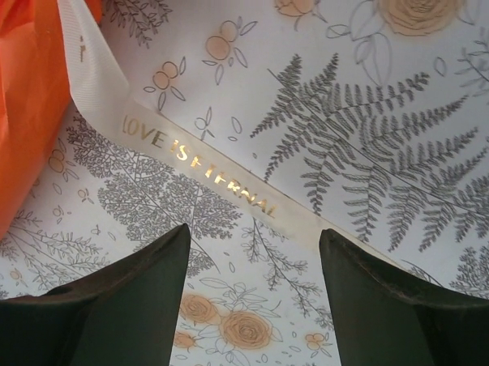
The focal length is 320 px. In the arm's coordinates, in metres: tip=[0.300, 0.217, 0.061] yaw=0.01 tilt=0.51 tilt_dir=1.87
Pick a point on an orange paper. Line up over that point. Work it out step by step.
Orange paper: at (32, 72)
Where the gripper would land: (268, 194)
Gap right in the picture: about -0.089 m
Gap up in the picture: about 0.071 m
Picture right, in the arm's axes = (cos(yaw), sin(yaw)) = (cos(0.01), sin(0.01)) = (1.000, 0.010)
Picture up, in the arm's axes = (-sin(yaw), cos(yaw)) = (-0.010, 1.000)
Move = gap right * picture right + gap up * picture up = -0.089 * (1.000, 0.010) + 0.071 * (-0.010, 1.000) = (-0.090, 0.070) m
Target = tip + move = (0.300, 0.217) + (-0.090, 0.070) = (0.210, 0.287) m
Distance to move = sqrt((-0.090)^2 + 0.070^2) = 0.114 m
Lined up to begin with (within 0.02 m)? 0.114 >= 0.02, so no
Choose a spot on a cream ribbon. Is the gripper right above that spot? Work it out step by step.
Cream ribbon: at (100, 87)
Where the gripper would land: (268, 194)
Gap right in the picture: about -0.059 m
Gap up in the picture: about 0.066 m
Picture right, in the arm's axes = (cos(yaw), sin(yaw)) = (cos(0.01), sin(0.01)) = (1.000, 0.010)
Picture up, in the arm's axes = (-sin(yaw), cos(yaw)) = (-0.010, 1.000)
Move = gap right * picture right + gap up * picture up = -0.059 * (1.000, 0.010) + 0.066 * (-0.010, 1.000) = (-0.060, 0.065) m
Target = tip + move = (0.300, 0.217) + (-0.060, 0.065) = (0.240, 0.282) m
Distance to move = sqrt((-0.060)^2 + 0.065^2) = 0.088 m
Lined up (within 0.02 m)? 0.088 >= 0.02, so no
